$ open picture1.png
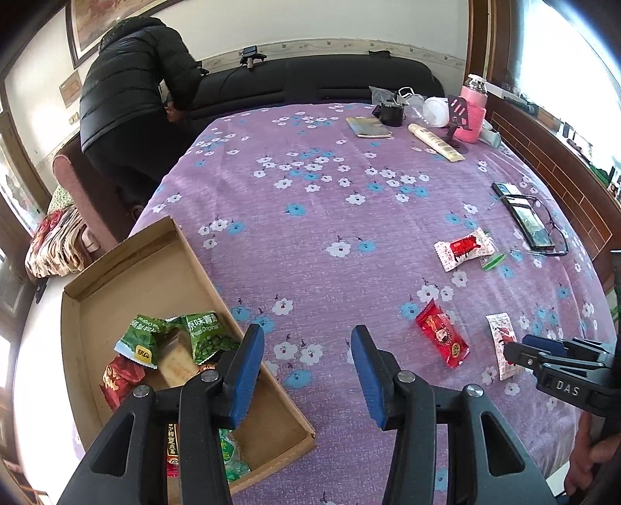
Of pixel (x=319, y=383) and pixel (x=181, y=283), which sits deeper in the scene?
pixel (x=181, y=283)
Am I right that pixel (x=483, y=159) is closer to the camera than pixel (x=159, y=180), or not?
yes
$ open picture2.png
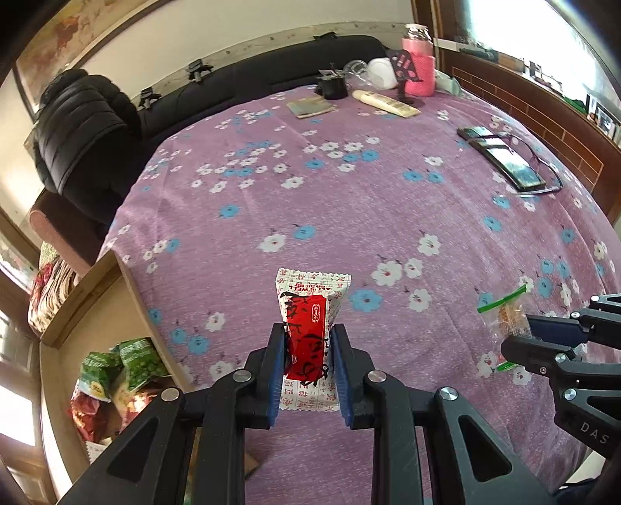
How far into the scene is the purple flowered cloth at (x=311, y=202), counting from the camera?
0.250 m
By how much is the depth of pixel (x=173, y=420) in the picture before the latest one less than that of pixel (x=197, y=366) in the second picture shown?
0.112 m
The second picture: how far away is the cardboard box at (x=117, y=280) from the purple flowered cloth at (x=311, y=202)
0.278 m
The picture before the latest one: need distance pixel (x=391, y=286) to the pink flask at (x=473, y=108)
0.497 m
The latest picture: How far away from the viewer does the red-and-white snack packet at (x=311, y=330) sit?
0.107 m
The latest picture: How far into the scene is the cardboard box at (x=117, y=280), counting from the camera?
0.250 m
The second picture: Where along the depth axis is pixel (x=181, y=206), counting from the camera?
0.305 m
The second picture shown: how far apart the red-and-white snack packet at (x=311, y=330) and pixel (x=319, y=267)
0.102 m
